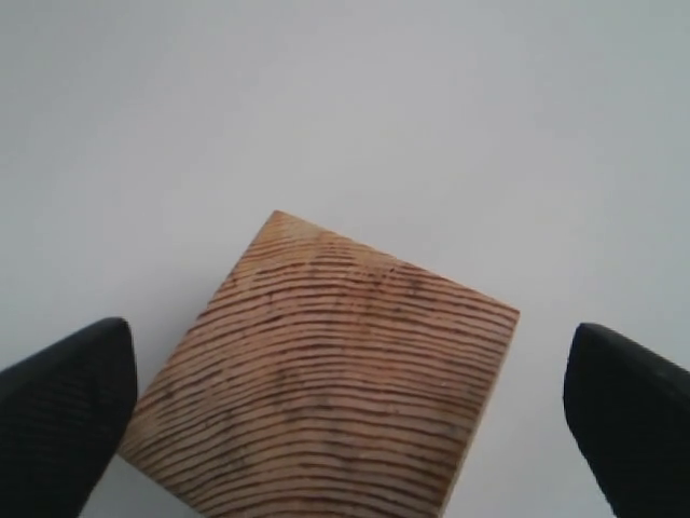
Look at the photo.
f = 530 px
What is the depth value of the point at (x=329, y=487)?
about 0.122 m
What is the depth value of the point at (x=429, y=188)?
about 0.251 m
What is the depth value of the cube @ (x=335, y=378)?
about 0.134 m
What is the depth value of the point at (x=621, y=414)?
about 0.099 m
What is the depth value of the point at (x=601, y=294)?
about 0.215 m
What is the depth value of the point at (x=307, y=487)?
about 0.122 m
